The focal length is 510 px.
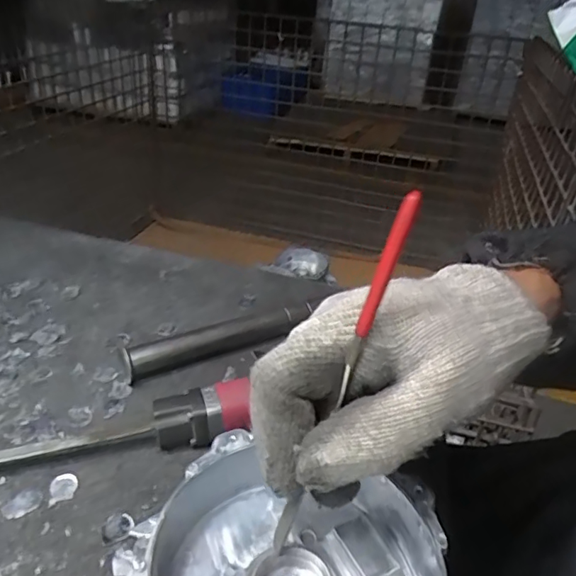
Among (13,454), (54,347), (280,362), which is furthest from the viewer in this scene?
(54,347)

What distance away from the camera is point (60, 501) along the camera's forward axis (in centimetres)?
28.1

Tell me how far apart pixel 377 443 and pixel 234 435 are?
0.308 ft

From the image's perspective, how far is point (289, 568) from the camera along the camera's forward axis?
0.830 feet

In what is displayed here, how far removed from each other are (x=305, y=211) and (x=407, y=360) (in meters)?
1.772

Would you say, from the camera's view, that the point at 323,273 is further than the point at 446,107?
No

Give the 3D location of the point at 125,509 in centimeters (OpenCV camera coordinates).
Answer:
(-8.8, 11.9, 28.0)

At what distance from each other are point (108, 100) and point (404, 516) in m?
1.663

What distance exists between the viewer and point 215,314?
1.419 feet

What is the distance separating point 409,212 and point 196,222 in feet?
5.863

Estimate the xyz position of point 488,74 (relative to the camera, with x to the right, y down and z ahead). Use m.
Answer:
(0.595, -0.636, 1.507)

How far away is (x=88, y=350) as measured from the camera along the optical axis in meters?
0.383

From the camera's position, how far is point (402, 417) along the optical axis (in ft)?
0.688

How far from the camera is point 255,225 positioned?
1.961m

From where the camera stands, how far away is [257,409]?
22.8cm

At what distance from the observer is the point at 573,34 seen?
29.91 inches

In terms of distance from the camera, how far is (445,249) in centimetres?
192.8

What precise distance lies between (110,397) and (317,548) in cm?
16.8

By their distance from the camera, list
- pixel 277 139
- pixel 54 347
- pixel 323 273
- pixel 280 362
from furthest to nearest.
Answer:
pixel 277 139, pixel 323 273, pixel 54 347, pixel 280 362

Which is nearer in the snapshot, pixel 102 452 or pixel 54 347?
pixel 102 452

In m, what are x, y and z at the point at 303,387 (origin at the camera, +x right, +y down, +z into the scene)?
(0.007, 0.043, 0.221)

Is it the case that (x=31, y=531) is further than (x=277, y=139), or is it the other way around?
(x=277, y=139)

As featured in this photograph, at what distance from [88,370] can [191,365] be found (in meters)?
0.071
